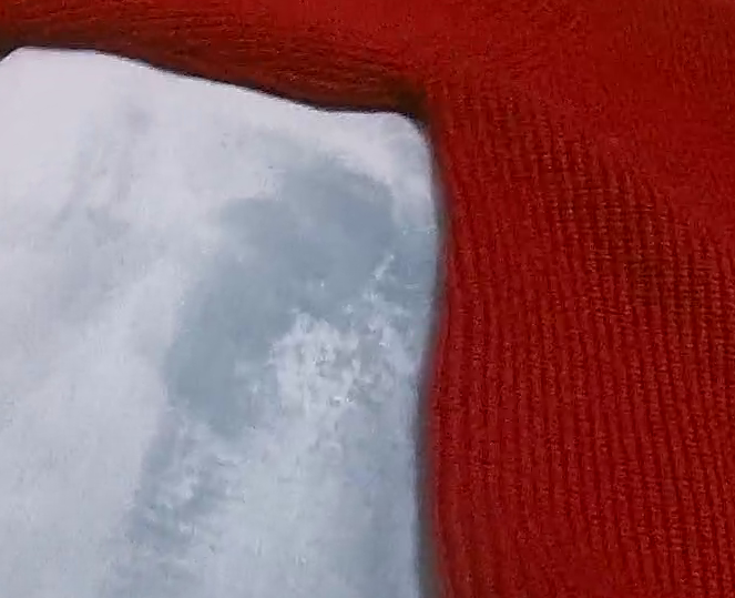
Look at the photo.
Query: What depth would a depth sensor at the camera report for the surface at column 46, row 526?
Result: 16.8 cm
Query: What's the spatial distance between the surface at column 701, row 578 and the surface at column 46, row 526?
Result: 15.9 cm
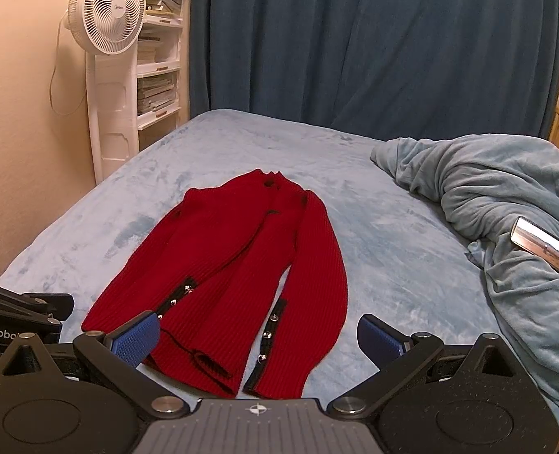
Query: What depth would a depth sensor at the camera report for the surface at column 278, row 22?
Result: 126.4 cm
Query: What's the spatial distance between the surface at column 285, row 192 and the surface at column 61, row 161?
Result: 96.7 cm
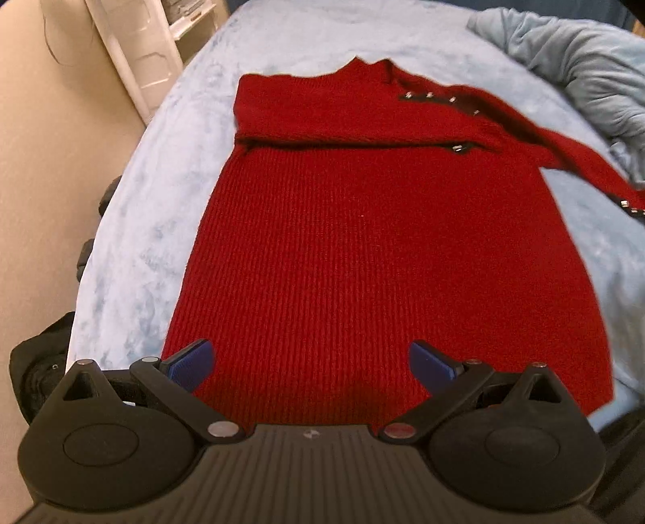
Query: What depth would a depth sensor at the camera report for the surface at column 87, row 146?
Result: 69.2 cm
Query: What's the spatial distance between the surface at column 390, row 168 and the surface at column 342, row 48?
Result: 42.2 cm
